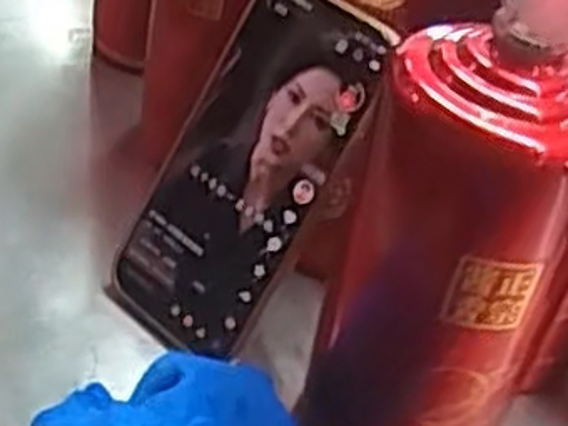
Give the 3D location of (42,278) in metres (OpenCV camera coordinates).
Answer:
(-0.105, 0.028, 0.481)

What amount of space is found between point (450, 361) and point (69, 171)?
0.824 feet

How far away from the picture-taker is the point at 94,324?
47.3 cm

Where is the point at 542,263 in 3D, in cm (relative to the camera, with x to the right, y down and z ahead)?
(8.2, 1.6, 35.7)

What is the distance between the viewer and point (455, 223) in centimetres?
36.6

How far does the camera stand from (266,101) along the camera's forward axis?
451 millimetres

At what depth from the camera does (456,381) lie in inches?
15.29

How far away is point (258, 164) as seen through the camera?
1.480ft

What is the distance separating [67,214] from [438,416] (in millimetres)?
218

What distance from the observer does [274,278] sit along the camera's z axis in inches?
17.61

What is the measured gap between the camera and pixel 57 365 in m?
0.45

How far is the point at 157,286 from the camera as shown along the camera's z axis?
47.5 cm

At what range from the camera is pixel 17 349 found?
454 mm

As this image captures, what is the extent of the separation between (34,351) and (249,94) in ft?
0.45

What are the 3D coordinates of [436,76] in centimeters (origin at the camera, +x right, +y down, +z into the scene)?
(5.0, -4.5, 36.2)
